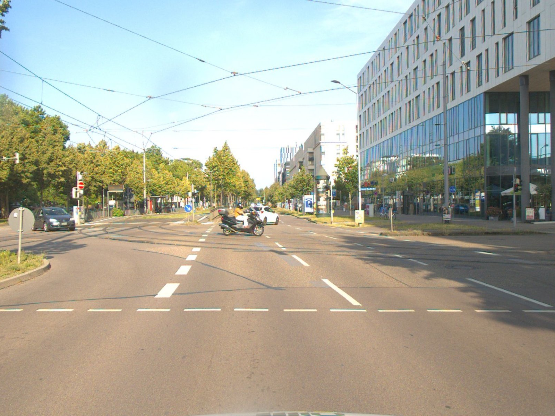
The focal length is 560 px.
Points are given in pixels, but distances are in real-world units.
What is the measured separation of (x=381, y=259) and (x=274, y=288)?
5632 millimetres

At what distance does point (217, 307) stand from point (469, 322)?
11.6 ft

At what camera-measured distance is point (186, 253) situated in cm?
1700

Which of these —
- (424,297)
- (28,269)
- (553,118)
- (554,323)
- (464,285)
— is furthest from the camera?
(553,118)

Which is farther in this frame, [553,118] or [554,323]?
[553,118]

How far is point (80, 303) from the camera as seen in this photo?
8578mm

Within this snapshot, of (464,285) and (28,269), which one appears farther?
(28,269)

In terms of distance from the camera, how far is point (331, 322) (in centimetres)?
728

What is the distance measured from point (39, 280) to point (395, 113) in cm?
7346

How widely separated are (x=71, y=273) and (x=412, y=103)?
213 feet

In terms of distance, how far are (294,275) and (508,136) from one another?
4321 centimetres

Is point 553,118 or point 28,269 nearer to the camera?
point 28,269

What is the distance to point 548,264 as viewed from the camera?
13.9 m

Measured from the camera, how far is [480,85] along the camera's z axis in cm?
4955

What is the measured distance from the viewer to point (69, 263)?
14446 millimetres

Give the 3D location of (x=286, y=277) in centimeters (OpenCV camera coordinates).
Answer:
(18, 137, 1158)

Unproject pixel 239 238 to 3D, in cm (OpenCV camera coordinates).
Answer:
(-165, 127, 2457)

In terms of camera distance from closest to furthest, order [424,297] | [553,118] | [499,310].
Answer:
1. [499,310]
2. [424,297]
3. [553,118]

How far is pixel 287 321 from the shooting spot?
23.8ft

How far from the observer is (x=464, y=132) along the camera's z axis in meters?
54.0

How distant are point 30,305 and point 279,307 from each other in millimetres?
3803

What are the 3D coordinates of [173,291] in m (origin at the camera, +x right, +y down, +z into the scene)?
(-1.79, 1.38, 9.66)

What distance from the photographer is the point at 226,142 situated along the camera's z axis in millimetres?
74842
